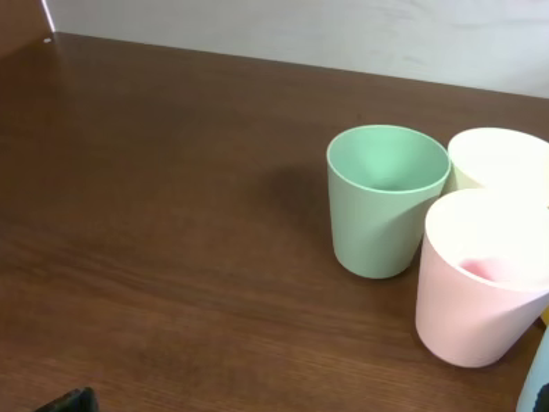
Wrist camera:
Sweeping your gaze from the left side of the picture, which of the soft pink plastic cup located at (502,255) or the green cup located at (387,161) would you notice later?
(A) the soft pink plastic cup
(B) the green cup
(A) the soft pink plastic cup
Would it be wrong to deny that the green cup located at (387,161) is to the right of the soft pink plastic cup located at (502,255), from the camera's perspective?
(A) no
(B) yes
(A) no
